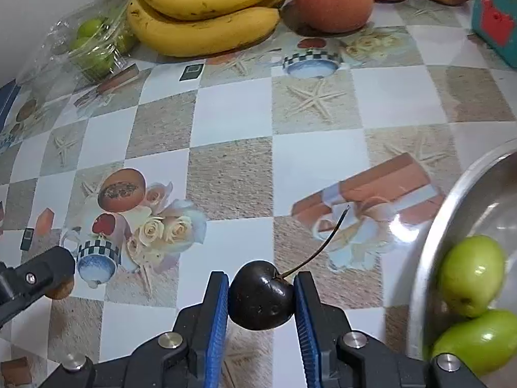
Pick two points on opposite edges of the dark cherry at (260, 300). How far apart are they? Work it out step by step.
True size ≈ 2.8 cm
Opposite edges: (256, 260), (263, 330)
Size in the image = √((263 - 256)² + (330 - 260)²) = 70 px
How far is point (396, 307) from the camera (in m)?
0.17
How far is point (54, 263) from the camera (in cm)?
14.0
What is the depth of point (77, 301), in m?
0.22
